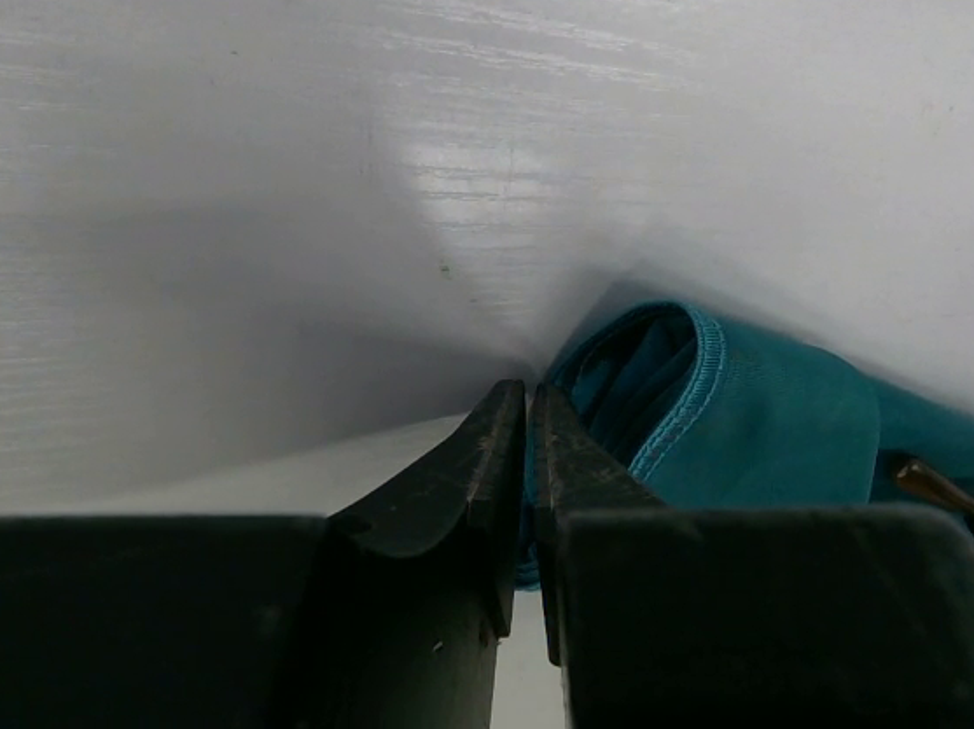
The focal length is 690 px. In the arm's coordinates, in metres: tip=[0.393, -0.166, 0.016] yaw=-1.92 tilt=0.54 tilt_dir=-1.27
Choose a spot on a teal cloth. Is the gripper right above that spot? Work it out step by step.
Teal cloth: at (723, 413)
Going straight down, the gripper lands at: (521, 383)
Gap right in the picture ≈ 0.046 m
Gap up in the picture ≈ -0.015 m
Picture right, in the arm's axes = (cos(yaw), sin(yaw)) = (cos(-1.92), sin(-1.92)) = (-0.342, -0.940)
Picture up, in the arm's axes = (-sin(yaw), cos(yaw)) = (0.940, -0.342)
Move = gap right × picture right + gap up × picture up = 0.046 × (-0.342, -0.940) + (-0.015) × (0.940, -0.342) = (-0.030, -0.038) m
New position = tip + move = (0.393, -0.166) + (-0.030, -0.038) = (0.363, -0.204) m
Length of the move = √((-0.030)² + (-0.038)²) = 0.048 m
Lined up (within 0.02 m)? 0.048 ≥ 0.02, so no
